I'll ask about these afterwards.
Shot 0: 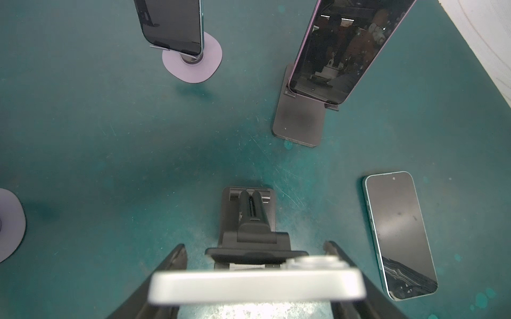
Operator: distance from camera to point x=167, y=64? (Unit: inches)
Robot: 10 inches
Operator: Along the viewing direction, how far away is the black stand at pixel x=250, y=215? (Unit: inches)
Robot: 6 inches
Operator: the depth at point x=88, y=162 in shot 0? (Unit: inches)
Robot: 9 inches
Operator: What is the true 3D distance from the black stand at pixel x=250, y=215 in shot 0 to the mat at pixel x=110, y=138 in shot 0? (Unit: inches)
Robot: 8 inches
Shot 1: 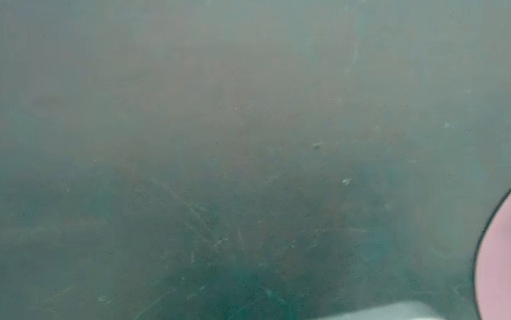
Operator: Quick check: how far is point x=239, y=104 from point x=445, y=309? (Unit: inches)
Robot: 4 inches
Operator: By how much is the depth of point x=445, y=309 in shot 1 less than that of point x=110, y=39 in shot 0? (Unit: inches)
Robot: 5 inches
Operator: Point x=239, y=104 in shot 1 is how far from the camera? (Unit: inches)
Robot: 6 inches
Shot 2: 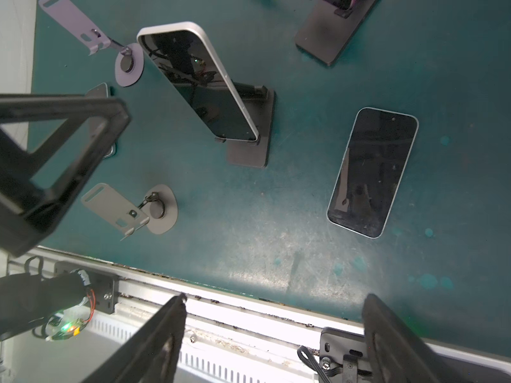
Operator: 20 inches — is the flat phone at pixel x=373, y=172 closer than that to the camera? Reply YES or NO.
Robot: YES
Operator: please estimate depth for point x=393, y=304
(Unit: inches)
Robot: 10 inches
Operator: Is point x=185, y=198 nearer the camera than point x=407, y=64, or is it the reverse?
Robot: point x=407, y=64
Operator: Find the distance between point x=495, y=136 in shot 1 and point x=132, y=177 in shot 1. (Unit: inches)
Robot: 6 inches
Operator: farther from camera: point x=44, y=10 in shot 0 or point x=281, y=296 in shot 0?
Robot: point x=44, y=10 in shot 0
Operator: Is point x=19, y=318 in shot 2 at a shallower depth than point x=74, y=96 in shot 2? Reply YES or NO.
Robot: NO
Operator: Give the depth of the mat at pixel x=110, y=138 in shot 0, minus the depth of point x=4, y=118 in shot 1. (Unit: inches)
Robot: 4 inches
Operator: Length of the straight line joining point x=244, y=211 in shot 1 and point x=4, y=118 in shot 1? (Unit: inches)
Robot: 3 inches
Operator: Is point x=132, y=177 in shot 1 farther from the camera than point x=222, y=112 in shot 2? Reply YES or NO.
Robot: NO
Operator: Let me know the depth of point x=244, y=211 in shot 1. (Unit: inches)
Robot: 5 inches
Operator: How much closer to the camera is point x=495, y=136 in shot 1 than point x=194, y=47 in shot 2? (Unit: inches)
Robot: 1 inch
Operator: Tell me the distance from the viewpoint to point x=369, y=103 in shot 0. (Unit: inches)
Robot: 11 inches
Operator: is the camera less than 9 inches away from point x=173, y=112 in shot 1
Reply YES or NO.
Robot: YES
